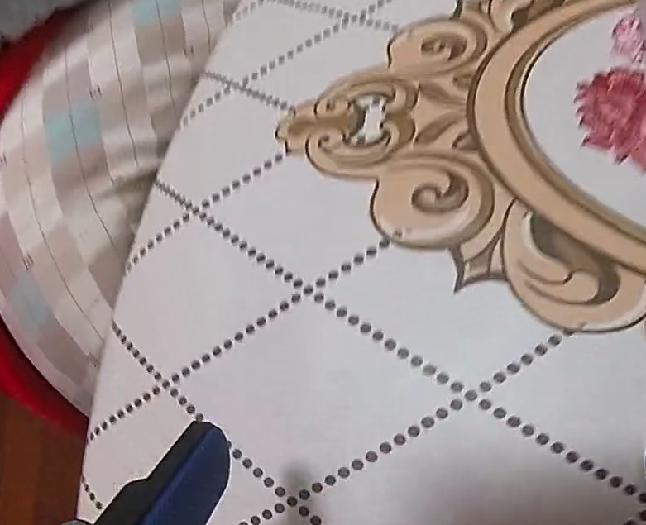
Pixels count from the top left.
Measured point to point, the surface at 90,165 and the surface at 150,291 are 0.081 meters apart.
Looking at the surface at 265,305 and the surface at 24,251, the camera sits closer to the surface at 265,305.
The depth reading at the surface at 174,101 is 0.251 meters.
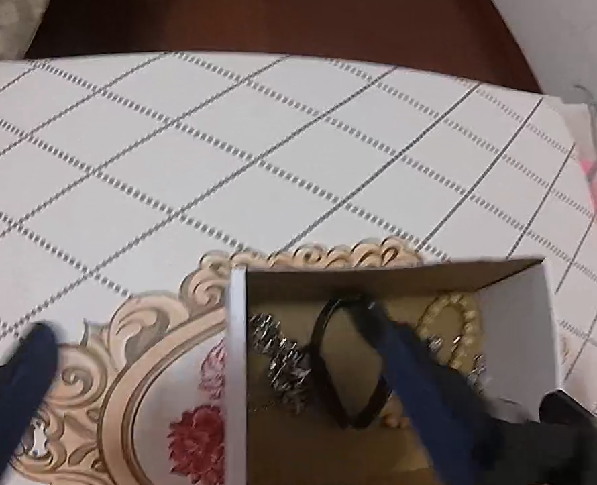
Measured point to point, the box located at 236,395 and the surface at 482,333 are 0.182 meters apart.
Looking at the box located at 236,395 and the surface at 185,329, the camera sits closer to the box located at 236,395.
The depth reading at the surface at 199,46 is 0.815 meters.
